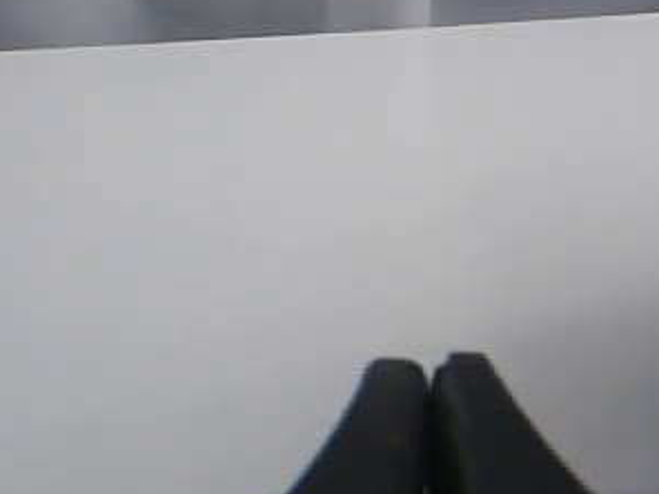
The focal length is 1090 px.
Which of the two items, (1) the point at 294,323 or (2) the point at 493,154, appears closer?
(1) the point at 294,323

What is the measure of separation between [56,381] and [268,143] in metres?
0.17

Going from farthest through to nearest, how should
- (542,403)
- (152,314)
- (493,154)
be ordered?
1. (493,154)
2. (152,314)
3. (542,403)

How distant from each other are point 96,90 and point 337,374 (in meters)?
0.27

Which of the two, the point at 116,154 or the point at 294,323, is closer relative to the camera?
the point at 294,323

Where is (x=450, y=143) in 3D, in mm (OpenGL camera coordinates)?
(59, 51, -530)

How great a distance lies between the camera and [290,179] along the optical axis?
1.687 ft

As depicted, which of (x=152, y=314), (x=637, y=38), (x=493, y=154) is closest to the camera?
(x=152, y=314)

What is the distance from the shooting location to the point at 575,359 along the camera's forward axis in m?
0.40

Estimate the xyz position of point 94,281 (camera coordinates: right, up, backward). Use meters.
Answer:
(-0.096, -0.014, -0.465)

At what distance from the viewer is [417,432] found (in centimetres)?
9.9

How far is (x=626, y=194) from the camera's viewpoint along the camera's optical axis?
482mm

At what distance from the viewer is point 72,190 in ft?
1.71

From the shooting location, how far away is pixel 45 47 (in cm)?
69.7

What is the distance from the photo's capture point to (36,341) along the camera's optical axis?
17.16 inches

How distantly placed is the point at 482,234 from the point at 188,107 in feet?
0.62

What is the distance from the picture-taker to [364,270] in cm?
45.5

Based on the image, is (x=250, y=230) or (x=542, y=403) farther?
(x=250, y=230)

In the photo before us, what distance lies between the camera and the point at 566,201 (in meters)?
0.48

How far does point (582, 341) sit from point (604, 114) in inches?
6.73

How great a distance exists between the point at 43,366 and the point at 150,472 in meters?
0.07

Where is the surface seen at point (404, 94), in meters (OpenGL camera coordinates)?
(0.039, 0.080, -0.569)

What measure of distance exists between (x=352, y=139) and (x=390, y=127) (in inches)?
0.83
